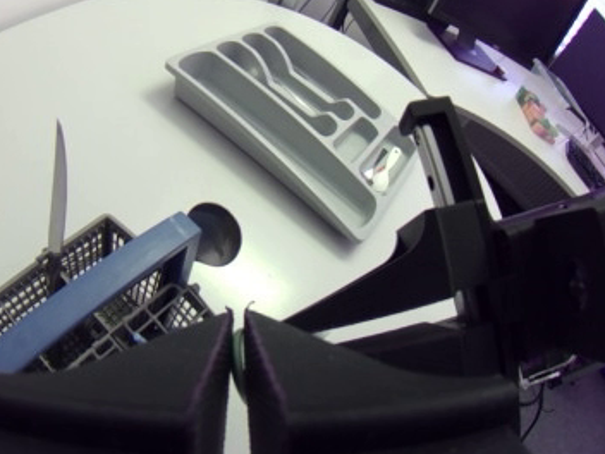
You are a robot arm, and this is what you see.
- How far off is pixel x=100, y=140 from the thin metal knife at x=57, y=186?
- The real-world distance between the thin metal knife at x=57, y=186 and pixel x=100, y=140 is approximately 26.9 centimetres.
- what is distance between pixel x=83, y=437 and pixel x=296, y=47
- The Euclidean distance from pixel x=83, y=437 to pixel x=296, y=47 measures 72.3 centimetres.
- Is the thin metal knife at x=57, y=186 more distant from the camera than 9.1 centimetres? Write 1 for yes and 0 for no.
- 1
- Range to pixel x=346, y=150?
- As far as I can tell, pixel x=346, y=150 is 60.1 centimetres from the camera.
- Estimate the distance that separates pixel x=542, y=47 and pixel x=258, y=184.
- The distance from pixel x=542, y=47 to pixel x=258, y=184 is 140.2 centimetres.
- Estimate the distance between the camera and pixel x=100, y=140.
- From the viewpoint of this photo, pixel x=100, y=140 is 43.5 centimetres away.
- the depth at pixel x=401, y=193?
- Seen from the camera, pixel x=401, y=193 lies at a depth of 62.8 centimetres.
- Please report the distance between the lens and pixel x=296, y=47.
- The range from the camera to pixel x=296, y=47 is 66.5 centimetres.
